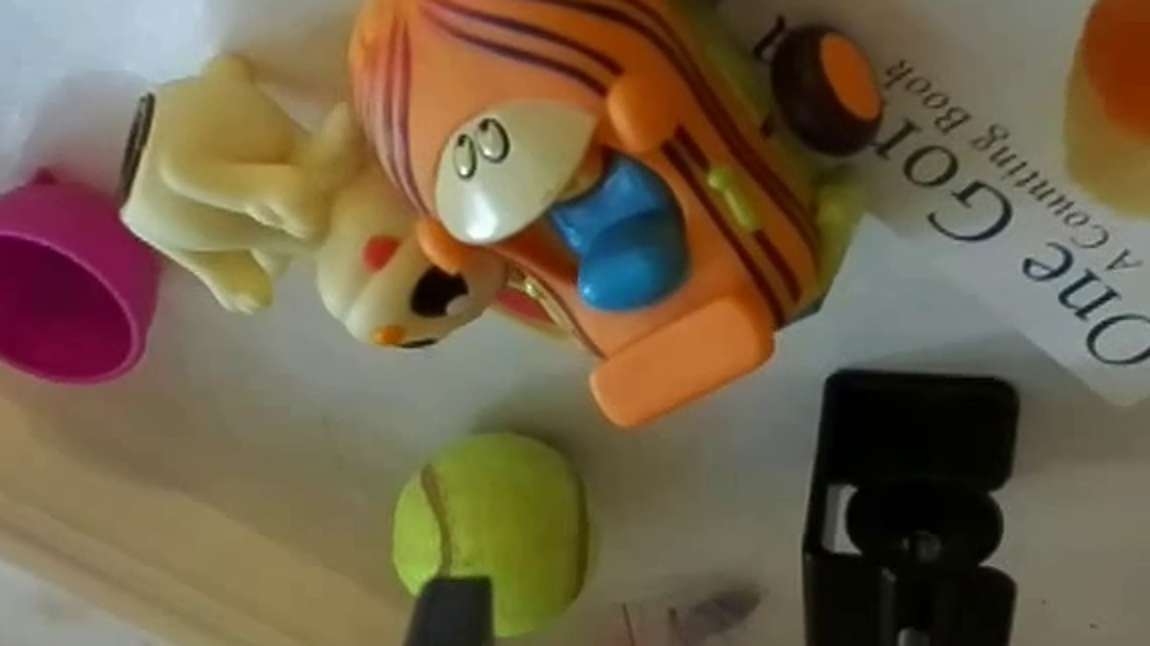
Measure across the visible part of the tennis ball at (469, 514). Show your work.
Actual size ≈ 5.9 cm
Endpoints: (406, 484), (586, 570)
Size in pixels = sqrt((586 - 406)^2 + (570 - 484)^2) = 199 px
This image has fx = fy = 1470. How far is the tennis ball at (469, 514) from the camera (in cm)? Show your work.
Distance = focal length * actual size / size in pixels = 1470 * 5.9 / 199 = 43.6 cm
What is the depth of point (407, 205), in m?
0.35
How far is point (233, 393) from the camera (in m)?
0.47
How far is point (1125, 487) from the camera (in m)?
0.43
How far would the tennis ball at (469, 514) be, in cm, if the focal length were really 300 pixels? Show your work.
Distance = focal length * actual size / size in pixels = 300 * 5.9 / 199 = 8.9 cm
